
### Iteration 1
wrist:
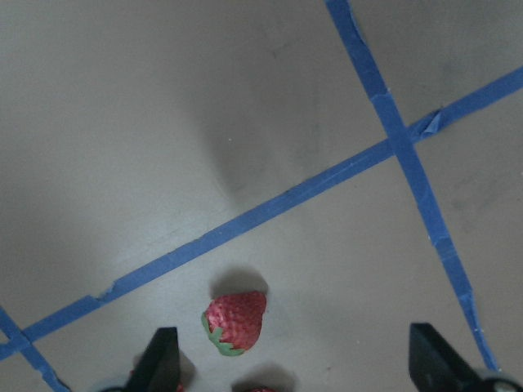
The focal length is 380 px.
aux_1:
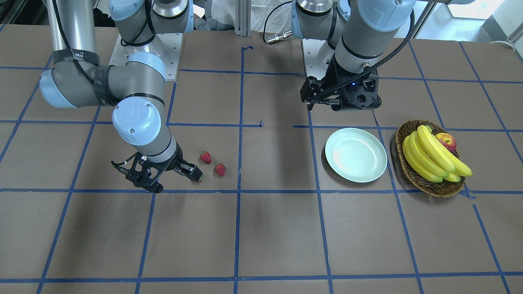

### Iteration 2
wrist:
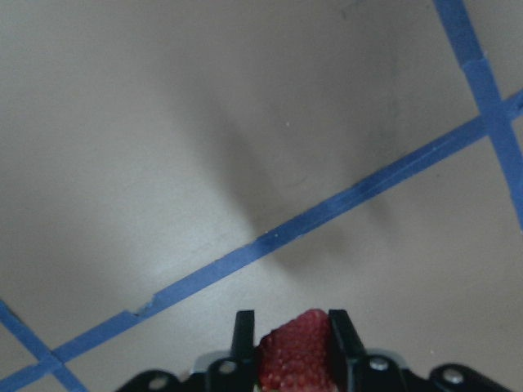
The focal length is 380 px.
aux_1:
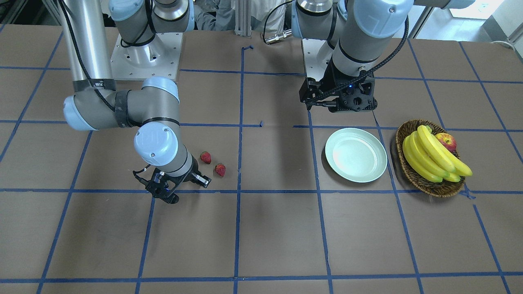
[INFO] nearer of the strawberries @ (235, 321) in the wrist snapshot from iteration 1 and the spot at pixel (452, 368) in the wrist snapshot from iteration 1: spot at pixel (452, 368) in the wrist snapshot from iteration 1
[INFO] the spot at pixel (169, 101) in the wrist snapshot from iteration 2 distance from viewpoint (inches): 6.1
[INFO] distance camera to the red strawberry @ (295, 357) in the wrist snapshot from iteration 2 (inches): 5.0
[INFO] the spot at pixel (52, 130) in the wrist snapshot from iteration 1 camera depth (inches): 7.4
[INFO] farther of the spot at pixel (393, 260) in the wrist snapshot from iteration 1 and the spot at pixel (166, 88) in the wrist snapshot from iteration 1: spot at pixel (393, 260) in the wrist snapshot from iteration 1
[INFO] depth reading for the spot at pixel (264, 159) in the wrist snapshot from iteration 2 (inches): 6.4
